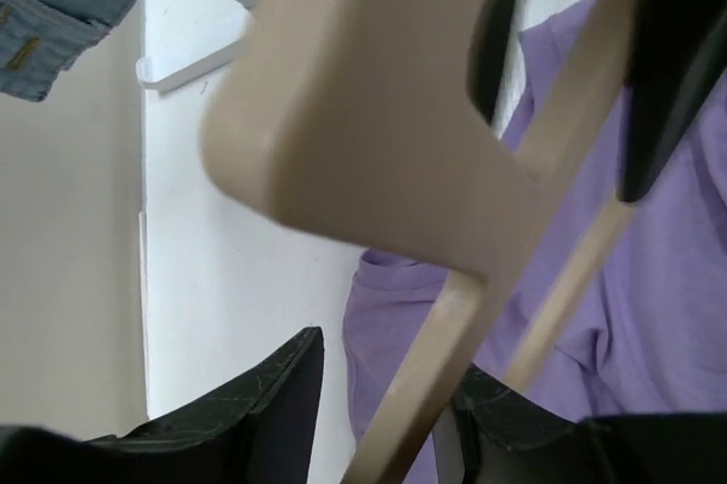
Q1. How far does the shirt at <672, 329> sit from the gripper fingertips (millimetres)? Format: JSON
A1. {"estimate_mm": 206}

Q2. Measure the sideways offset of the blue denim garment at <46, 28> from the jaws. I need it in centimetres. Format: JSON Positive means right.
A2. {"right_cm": -17.5}

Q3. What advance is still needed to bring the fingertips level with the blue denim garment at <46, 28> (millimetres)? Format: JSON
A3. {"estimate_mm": 181}

